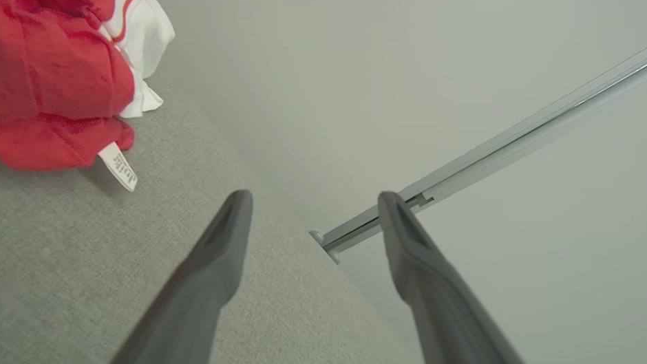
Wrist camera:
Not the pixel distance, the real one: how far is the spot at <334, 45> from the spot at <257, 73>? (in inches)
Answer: Roughly 6.2 in
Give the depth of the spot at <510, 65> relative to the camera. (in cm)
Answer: Roughly 61.1 cm
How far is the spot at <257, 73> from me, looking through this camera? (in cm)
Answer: Roughly 65.7 cm
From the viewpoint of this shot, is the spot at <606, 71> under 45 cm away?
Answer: No
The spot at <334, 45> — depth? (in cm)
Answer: Roughly 62.4 cm
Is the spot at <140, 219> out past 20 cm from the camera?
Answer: Yes
